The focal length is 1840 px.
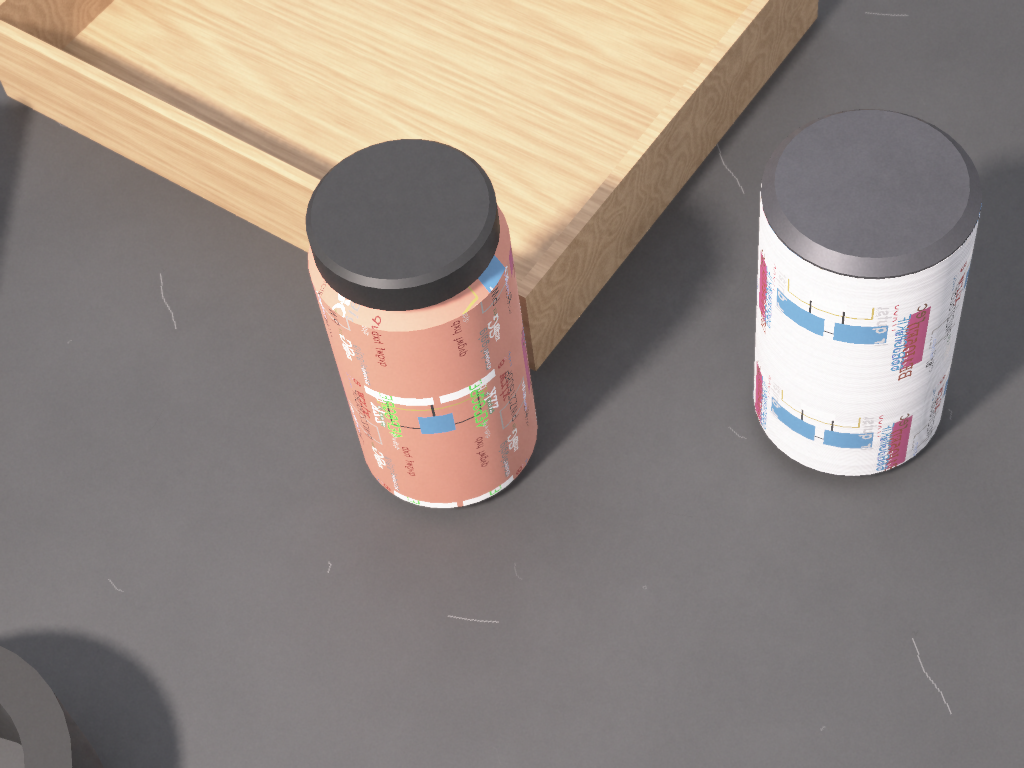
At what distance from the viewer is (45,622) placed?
0.634 metres

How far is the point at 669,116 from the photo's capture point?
677 millimetres

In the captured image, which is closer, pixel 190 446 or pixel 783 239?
pixel 783 239

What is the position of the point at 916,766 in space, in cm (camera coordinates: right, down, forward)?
(12.7, 12.0, 57.7)

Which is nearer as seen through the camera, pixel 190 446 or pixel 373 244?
pixel 373 244

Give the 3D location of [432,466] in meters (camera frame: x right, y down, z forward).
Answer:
(-0.027, 0.028, 0.615)

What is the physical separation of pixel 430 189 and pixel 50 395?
209mm

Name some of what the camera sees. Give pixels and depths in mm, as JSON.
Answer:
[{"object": "can", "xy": [860, 287], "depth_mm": 543}]

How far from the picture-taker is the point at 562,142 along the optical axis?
73.0 centimetres

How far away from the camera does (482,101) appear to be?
746mm

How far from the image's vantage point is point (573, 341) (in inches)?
26.76

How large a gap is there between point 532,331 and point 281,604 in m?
0.130

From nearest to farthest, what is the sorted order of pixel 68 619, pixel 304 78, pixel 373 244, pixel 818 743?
1. pixel 373 244
2. pixel 818 743
3. pixel 68 619
4. pixel 304 78

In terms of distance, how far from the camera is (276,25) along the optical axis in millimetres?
781

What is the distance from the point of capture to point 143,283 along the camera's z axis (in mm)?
713

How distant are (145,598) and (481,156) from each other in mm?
222

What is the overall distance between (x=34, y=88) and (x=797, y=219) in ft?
1.169

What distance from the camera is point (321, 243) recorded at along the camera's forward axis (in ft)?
1.792
